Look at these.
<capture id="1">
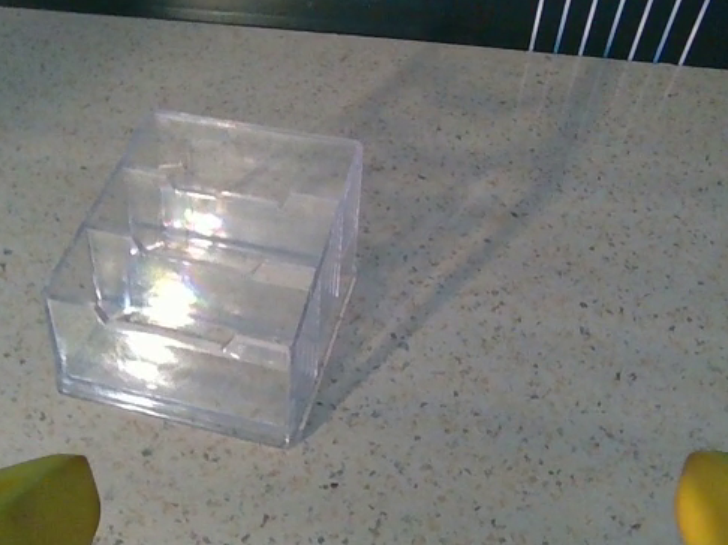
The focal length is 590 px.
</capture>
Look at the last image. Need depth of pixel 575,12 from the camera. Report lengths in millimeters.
412 millimeters
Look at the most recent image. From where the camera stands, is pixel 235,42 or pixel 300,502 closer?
Pixel 300,502
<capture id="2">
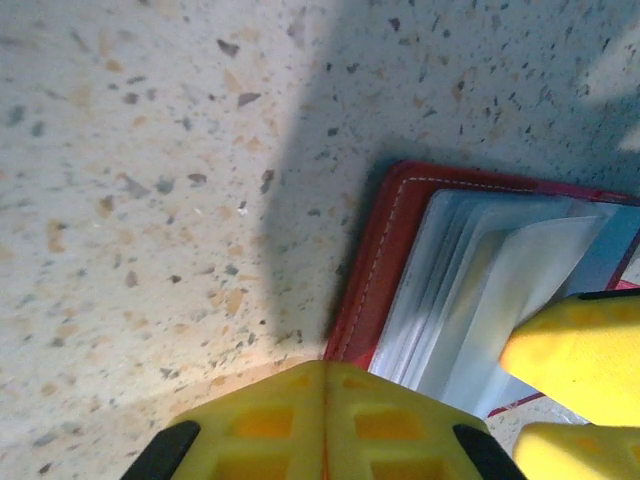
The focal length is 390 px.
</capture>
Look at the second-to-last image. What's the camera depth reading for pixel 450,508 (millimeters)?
216 millimeters
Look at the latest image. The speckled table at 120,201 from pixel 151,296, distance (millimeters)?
18 millimeters
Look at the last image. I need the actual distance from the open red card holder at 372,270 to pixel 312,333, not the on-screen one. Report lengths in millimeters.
21 millimeters
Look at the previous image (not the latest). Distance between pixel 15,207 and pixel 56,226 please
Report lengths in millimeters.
31 millimeters
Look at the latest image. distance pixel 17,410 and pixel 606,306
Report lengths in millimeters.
167 millimeters
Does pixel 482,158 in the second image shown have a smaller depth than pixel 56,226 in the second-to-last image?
Yep
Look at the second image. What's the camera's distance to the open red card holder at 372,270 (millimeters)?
89 millimeters
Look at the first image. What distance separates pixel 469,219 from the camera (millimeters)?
316 millimeters
